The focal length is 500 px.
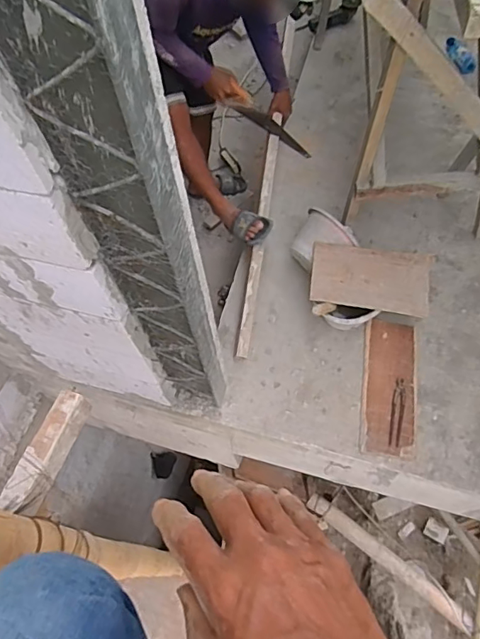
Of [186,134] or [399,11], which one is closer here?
[399,11]

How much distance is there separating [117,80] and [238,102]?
117.7cm

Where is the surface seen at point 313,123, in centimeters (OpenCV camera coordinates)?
(30.9, -82.4, 207.9)

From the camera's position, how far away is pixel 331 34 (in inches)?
87.21

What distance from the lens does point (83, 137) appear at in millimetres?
667

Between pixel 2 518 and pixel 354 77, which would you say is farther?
pixel 354 77

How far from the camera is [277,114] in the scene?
5.837ft

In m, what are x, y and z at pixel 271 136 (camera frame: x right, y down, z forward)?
(0.114, -0.662, 1.790)

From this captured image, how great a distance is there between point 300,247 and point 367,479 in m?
0.79

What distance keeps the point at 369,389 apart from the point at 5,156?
1244 mm

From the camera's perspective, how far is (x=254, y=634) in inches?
8.58

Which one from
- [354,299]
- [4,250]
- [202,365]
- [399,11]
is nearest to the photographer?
[4,250]

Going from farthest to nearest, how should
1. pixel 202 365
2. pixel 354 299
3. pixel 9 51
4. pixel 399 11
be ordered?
pixel 354 299, pixel 202 365, pixel 399 11, pixel 9 51

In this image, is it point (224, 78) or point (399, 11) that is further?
point (224, 78)

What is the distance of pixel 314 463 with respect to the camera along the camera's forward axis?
63.14 inches

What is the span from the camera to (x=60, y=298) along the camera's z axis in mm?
1065

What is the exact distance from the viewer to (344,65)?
86.03 inches

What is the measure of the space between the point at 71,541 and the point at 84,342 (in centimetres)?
60.2

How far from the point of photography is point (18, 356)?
157.1 centimetres

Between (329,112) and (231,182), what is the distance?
0.51 m

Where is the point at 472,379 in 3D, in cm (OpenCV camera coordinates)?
(72.7, 18.8, 156.4)

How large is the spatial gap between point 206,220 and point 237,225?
21.15 inches

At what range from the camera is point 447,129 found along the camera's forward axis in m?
1.98
